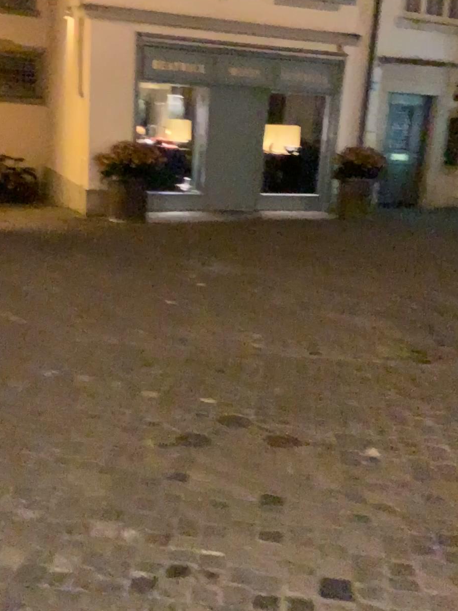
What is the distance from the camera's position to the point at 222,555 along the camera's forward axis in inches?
107

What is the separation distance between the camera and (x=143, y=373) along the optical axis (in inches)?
180

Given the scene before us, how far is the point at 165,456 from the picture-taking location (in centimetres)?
346

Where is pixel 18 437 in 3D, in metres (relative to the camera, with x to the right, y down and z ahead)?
(-0.95, 0.59, 3.56)

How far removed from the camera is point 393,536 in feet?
9.57

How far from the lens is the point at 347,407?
166 inches

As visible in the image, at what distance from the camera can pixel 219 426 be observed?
151 inches

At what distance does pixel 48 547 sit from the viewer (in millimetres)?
2687

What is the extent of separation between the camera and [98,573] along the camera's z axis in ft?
8.36

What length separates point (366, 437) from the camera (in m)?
3.82
